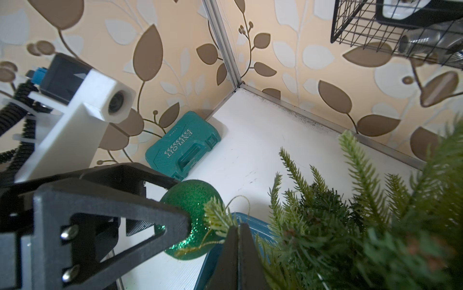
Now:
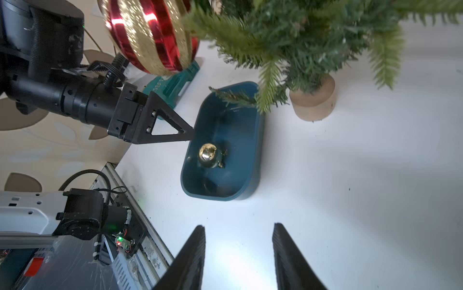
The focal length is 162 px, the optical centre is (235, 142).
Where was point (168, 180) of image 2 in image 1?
[169, 281]
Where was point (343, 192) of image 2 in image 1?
out of view
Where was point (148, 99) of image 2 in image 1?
moved
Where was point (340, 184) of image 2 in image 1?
out of view
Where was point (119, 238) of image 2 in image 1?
out of view
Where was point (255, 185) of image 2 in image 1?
out of view
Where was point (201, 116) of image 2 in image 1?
hidden
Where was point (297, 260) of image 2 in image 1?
on the gripper
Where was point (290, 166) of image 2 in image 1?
out of view
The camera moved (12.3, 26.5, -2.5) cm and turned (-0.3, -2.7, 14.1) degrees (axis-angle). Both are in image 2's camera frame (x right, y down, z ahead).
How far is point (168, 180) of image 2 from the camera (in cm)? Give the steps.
Same point in image 1: (169, 281)
Lens distortion: small, but non-square pixels can throw off triangulation
Depth by eye ≈ 45.7 cm
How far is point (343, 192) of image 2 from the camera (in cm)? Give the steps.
Same point in image 1: out of view, so can't triangulate
Depth by eye ≈ 25.6 cm
